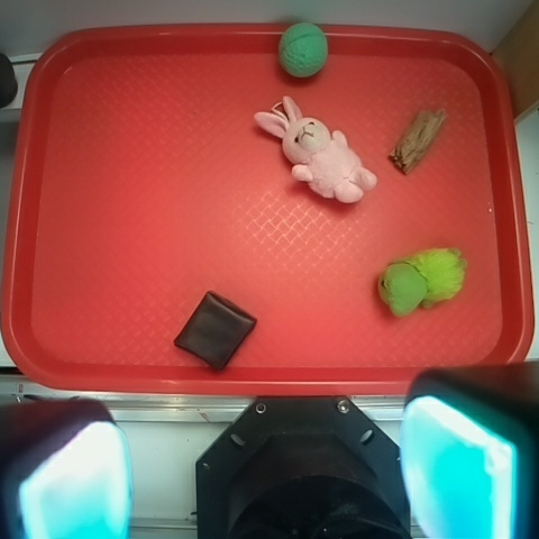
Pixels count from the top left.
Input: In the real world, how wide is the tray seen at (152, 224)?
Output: 41.4cm, roughly.
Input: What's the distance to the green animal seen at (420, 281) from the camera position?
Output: 26.9cm from the camera.
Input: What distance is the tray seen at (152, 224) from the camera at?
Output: The depth is 29.8cm.
